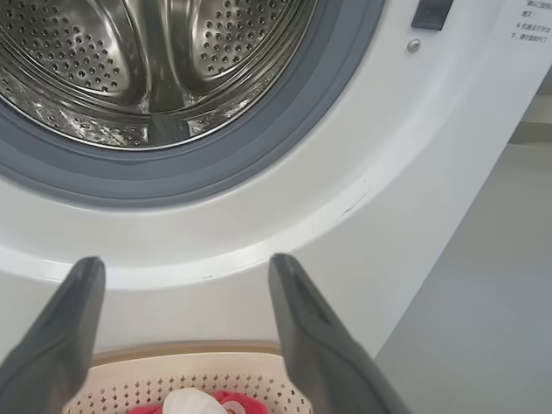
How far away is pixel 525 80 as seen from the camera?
32.3cm

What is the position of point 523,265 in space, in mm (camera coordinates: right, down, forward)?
(525, 129, 1017)

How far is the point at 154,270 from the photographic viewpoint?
1.301 feet

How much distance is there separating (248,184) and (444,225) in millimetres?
166

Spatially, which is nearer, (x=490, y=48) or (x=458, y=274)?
(x=490, y=48)

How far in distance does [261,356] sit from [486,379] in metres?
0.45

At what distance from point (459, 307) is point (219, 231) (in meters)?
0.62

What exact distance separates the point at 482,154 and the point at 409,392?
1.434 feet

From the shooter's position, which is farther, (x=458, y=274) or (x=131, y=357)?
(x=458, y=274)

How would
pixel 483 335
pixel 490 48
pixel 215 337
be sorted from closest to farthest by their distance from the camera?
pixel 490 48
pixel 215 337
pixel 483 335

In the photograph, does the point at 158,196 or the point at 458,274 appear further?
the point at 458,274

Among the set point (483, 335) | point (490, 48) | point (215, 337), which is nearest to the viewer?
point (490, 48)

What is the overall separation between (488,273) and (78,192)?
34.39 inches

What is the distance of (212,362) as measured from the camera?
1.515 ft

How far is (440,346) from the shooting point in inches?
29.98

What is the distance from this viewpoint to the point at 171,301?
424 mm

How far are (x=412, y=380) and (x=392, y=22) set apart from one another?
1.832 feet

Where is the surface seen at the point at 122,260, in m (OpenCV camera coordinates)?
(-0.145, 0.052, 0.386)

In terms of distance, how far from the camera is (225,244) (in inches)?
15.87

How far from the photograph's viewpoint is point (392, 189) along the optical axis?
0.38 m

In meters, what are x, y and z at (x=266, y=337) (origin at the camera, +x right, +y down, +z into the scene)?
(-0.010, 0.145, 0.469)

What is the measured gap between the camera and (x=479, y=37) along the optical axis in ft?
1.02

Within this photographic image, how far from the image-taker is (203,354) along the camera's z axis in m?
0.45
